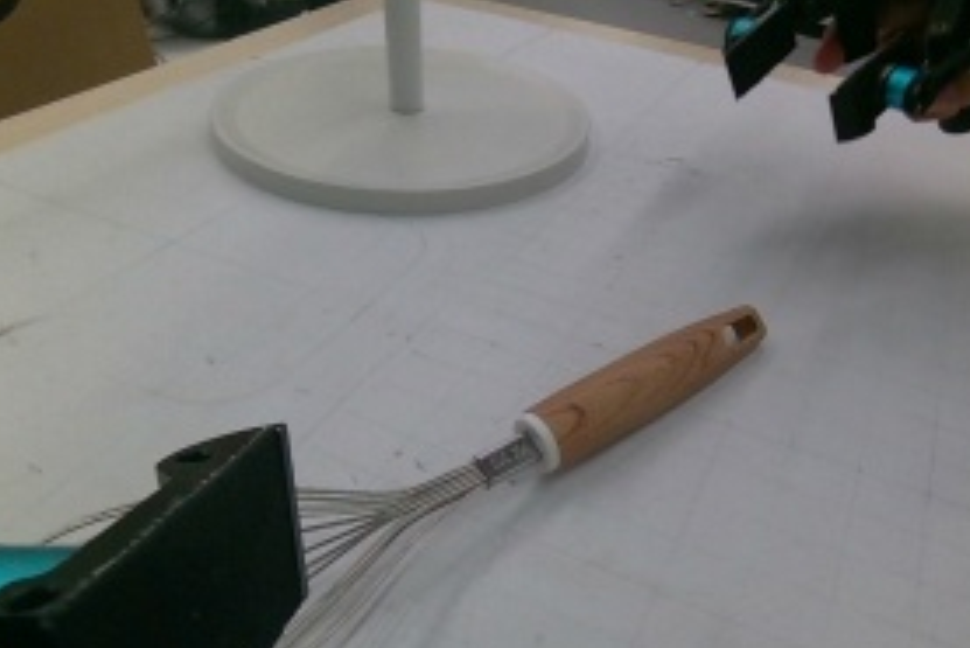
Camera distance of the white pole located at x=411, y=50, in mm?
409 millimeters
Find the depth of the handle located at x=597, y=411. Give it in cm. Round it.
25 centimeters
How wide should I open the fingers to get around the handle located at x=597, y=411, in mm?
22 millimeters
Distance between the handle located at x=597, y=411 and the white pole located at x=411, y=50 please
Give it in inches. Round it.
11 inches
